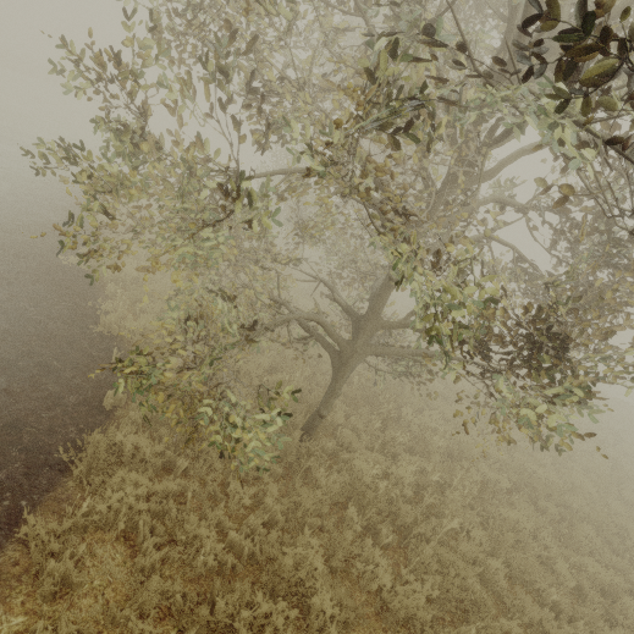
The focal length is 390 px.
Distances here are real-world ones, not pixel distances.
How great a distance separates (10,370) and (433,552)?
7.10 m

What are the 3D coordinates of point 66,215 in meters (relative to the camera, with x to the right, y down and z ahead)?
(-8.03, -3.23, 12.50)

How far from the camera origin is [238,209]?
3.48 metres

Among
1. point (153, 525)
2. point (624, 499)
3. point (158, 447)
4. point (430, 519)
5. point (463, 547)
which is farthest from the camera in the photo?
point (624, 499)

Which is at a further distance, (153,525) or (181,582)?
(153,525)

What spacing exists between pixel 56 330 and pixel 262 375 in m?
4.02

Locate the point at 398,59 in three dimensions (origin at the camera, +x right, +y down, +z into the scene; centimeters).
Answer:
(50, -158, 244)

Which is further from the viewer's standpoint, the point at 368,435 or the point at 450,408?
the point at 450,408

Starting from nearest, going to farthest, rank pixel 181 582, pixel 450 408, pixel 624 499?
pixel 181 582 → pixel 450 408 → pixel 624 499

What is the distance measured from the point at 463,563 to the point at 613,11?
754 centimetres

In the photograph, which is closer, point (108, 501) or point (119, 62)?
point (119, 62)

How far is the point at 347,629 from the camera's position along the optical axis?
4.81 metres

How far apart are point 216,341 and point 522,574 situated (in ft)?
22.0

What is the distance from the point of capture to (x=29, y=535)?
3.80 meters

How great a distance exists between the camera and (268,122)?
12.7ft

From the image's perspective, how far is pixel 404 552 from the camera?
6.41 metres

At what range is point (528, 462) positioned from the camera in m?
11.0

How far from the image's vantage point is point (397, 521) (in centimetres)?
636

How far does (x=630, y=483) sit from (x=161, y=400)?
16.1 meters

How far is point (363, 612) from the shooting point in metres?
4.57

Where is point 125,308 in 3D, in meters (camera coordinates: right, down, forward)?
(-4.48, -0.19, 9.09)

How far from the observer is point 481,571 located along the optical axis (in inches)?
256
